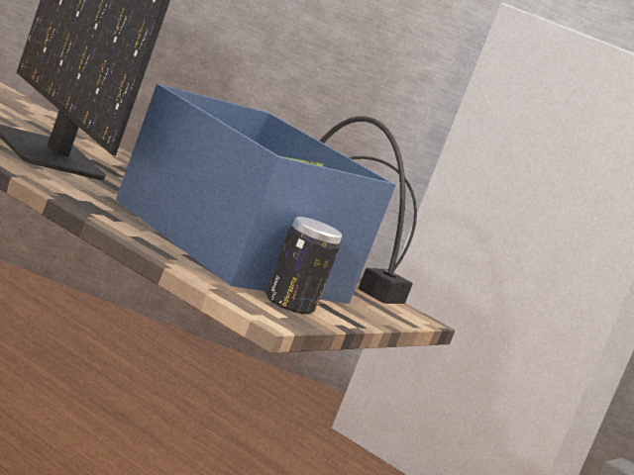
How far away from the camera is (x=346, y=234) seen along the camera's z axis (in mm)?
2385

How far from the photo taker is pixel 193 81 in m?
4.739

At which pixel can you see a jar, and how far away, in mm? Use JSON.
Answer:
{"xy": [303, 265], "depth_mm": 2247}

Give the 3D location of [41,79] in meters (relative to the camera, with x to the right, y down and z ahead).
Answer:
(-0.533, -0.305, 2.789)

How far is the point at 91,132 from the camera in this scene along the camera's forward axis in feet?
8.382

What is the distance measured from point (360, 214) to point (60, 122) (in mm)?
656

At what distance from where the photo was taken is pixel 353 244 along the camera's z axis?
7.887ft

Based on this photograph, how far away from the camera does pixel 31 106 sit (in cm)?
309.3

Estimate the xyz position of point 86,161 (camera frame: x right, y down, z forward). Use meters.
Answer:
(-0.434, -0.143, 2.718)

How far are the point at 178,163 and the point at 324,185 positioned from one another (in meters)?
0.273

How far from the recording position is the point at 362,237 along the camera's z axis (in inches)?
94.84

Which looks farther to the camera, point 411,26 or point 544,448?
point 411,26

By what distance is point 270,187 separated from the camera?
225.1cm

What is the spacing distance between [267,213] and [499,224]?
2010 millimetres

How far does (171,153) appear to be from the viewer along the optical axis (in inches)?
96.39

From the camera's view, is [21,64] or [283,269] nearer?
[283,269]

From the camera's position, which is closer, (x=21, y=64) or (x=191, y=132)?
(x=191, y=132)

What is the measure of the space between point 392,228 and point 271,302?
252.3 centimetres
